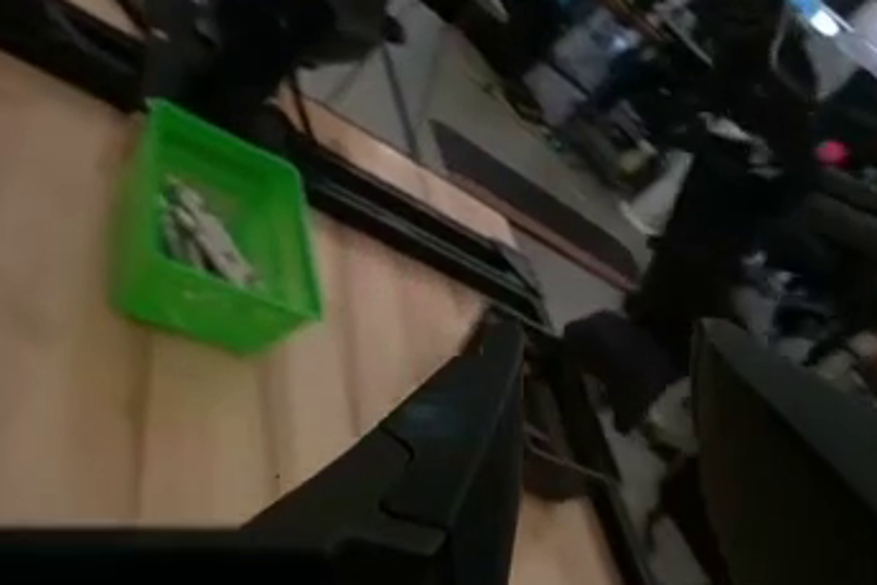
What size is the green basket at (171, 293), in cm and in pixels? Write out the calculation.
True size ≈ 12.2 cm
Edge pixels: (119, 201), (313, 263)
Apparent size = √((313 − 119)² + (263 − 201)²) = 204 px
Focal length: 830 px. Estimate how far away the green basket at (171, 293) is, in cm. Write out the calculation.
Depth = focal length × true size ÷ apparent size = 830 × 12.2 ÷ 204 = 49.6 cm
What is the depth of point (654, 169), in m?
5.045
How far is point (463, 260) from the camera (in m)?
0.798
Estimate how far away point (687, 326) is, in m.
0.522
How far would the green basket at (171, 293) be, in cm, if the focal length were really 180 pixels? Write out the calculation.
Depth = focal length × true size ÷ apparent size = 180 × 12.2 ÷ 204 = 10.8 cm
